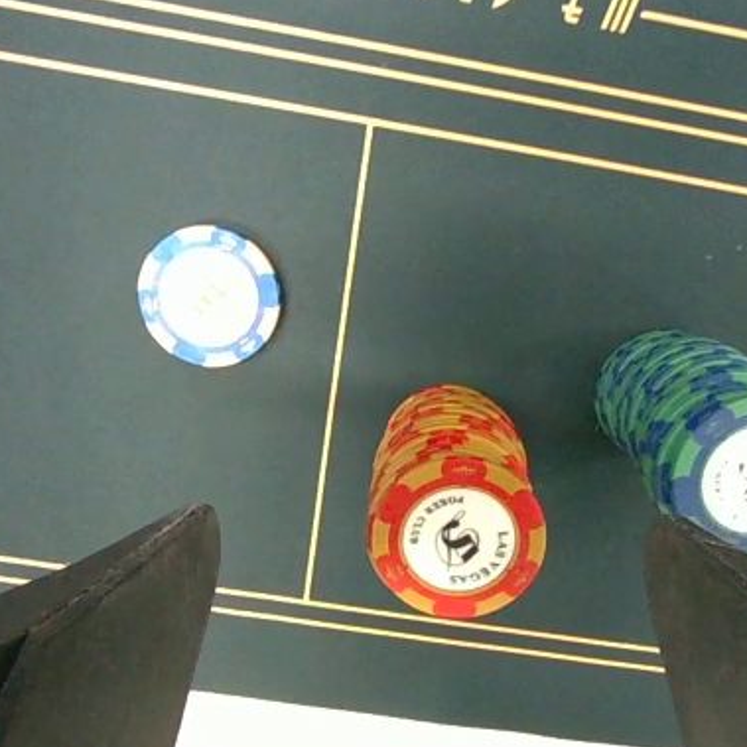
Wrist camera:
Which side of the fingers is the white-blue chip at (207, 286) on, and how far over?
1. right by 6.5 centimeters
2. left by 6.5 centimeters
2. left by 6.5 centimeters
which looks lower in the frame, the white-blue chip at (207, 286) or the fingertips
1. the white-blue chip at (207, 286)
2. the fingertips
2. the fingertips
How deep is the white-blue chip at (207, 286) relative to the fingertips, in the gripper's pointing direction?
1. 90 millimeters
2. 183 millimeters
1. 90 millimeters
